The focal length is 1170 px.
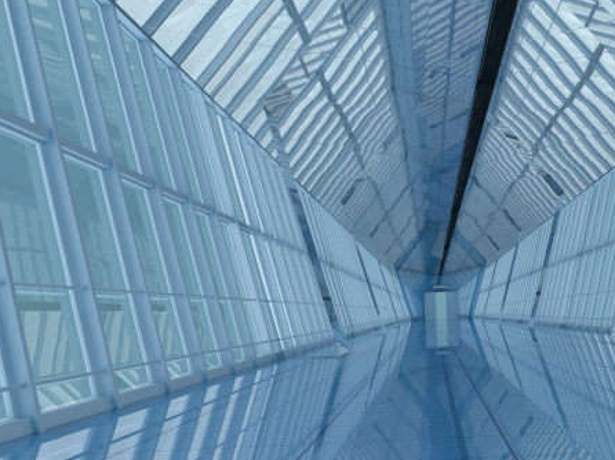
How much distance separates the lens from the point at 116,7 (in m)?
15.0

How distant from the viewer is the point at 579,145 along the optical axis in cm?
2634

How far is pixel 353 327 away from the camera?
39.8m

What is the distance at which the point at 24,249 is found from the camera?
87.4 ft

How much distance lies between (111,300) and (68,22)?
1326 centimetres

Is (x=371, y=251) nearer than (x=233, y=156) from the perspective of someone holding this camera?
No

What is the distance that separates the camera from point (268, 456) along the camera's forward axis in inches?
246

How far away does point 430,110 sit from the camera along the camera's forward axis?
18.8m

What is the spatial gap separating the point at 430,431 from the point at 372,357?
40.7 ft

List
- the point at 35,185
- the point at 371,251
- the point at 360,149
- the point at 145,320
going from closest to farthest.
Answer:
1. the point at 145,320
2. the point at 360,149
3. the point at 35,185
4. the point at 371,251

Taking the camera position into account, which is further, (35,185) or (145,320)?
(35,185)

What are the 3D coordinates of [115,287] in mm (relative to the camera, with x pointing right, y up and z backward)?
(-3878, -1020, -25705)

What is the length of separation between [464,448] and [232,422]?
2.63 metres

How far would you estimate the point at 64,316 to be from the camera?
2546 centimetres

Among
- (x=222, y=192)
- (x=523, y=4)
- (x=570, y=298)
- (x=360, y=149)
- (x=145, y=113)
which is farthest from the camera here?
(x=570, y=298)

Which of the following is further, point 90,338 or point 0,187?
point 0,187

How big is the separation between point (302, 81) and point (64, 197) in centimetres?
812

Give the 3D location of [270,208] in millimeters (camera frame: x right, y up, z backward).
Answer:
(-619, 406, -21003)

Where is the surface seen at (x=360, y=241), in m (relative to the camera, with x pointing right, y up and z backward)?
(2.61, -0.47, -59.10)

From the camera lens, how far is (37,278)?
2624 cm

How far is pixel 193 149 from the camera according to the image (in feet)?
61.2

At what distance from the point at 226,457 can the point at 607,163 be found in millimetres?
27841

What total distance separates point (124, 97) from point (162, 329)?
1196cm
